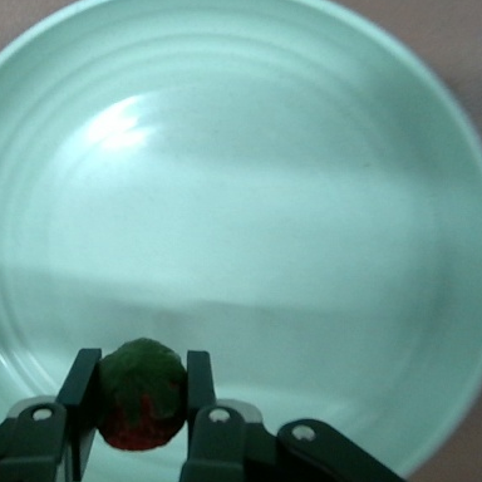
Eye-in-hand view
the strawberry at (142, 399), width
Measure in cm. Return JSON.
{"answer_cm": 2.4}
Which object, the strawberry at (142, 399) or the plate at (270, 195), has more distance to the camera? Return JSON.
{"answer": "plate"}
